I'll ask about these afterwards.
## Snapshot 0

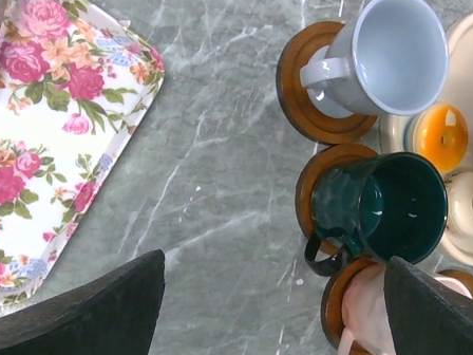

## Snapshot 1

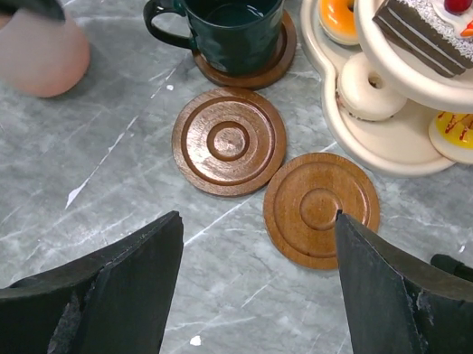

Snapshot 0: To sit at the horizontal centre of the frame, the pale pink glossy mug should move left.
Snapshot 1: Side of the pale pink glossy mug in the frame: left.
